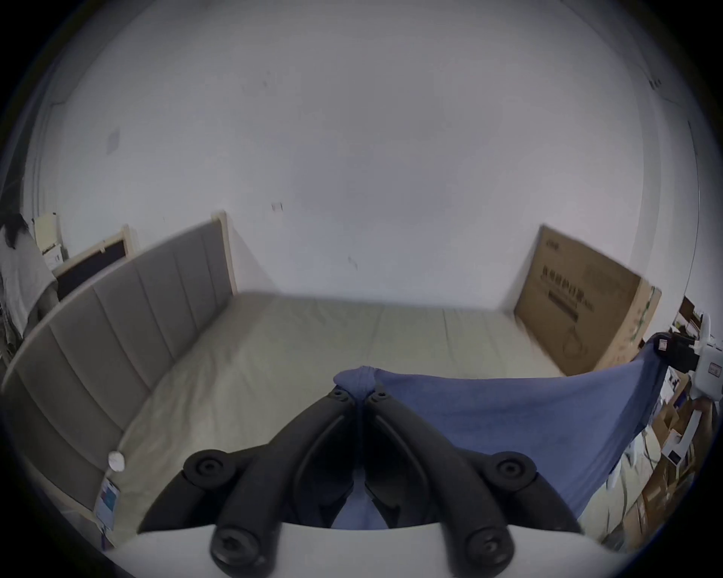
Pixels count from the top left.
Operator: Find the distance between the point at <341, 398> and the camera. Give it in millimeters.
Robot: 89
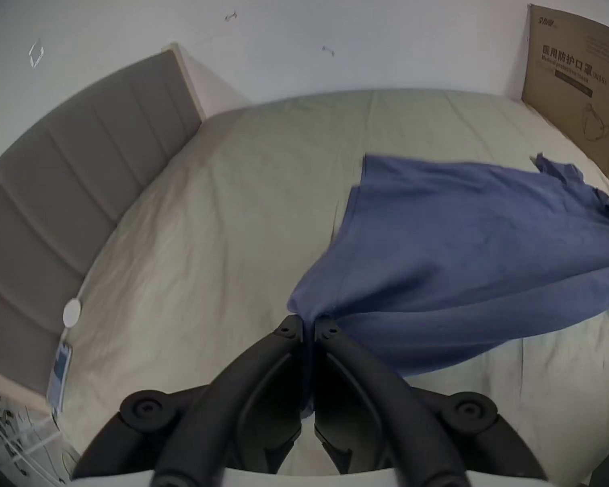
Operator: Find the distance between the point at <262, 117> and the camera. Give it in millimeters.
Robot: 694
